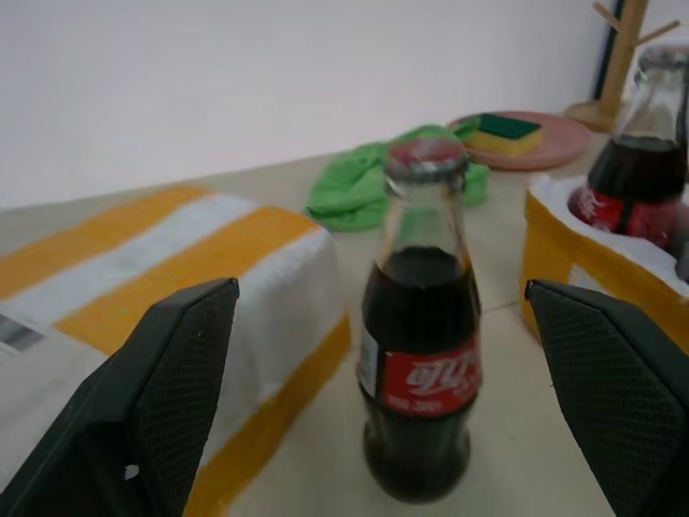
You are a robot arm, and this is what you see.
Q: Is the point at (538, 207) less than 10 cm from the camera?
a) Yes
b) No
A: b
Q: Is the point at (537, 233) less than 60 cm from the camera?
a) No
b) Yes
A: b
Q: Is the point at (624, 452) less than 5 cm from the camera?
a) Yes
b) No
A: b
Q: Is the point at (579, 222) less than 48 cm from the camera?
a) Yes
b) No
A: a
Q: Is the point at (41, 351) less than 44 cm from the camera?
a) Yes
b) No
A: a
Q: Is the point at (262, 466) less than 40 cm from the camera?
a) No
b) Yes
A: b
